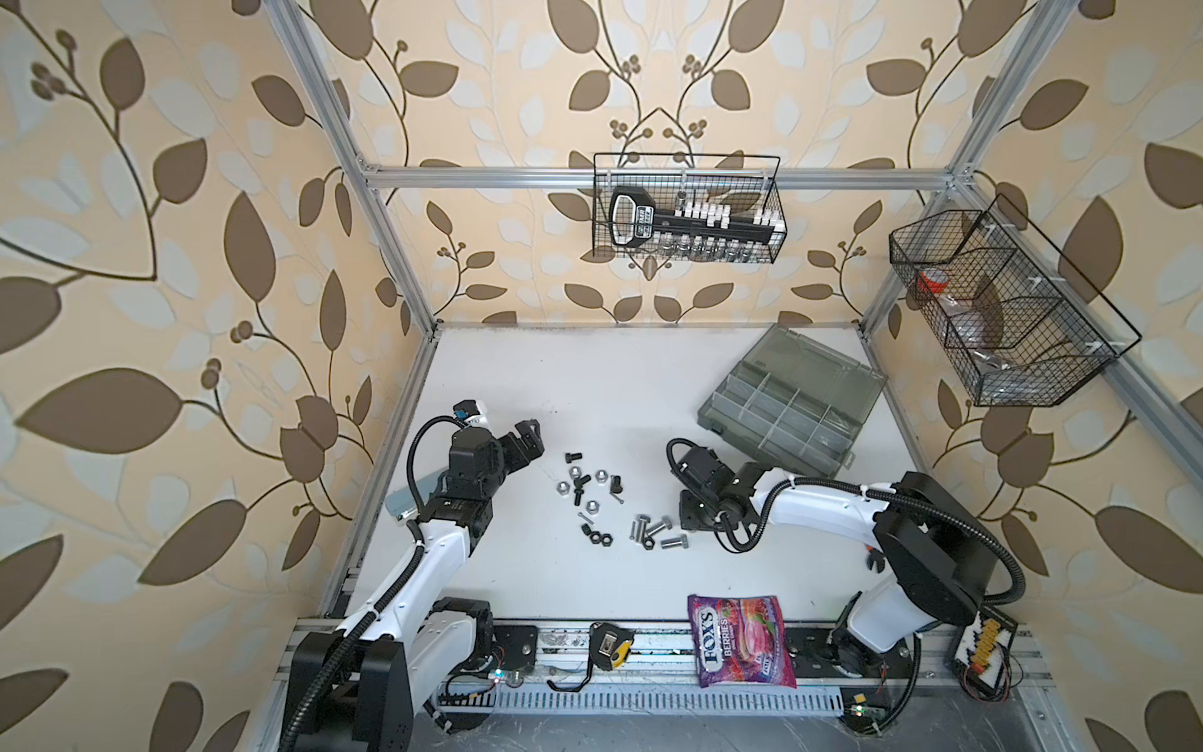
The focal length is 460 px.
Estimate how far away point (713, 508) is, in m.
0.660
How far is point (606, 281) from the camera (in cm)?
114.8
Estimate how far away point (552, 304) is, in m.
1.215
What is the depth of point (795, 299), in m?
1.196
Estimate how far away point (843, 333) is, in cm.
121.4
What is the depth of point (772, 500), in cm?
58.6
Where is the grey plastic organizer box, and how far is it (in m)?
(795, 402), 1.059 m
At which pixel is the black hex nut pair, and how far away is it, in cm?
(596, 537), 87.9 cm
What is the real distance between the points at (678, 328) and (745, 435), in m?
0.361
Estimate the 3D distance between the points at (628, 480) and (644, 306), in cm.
48.3
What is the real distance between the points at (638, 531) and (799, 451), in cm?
37.6
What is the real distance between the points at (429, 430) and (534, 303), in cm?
53.0
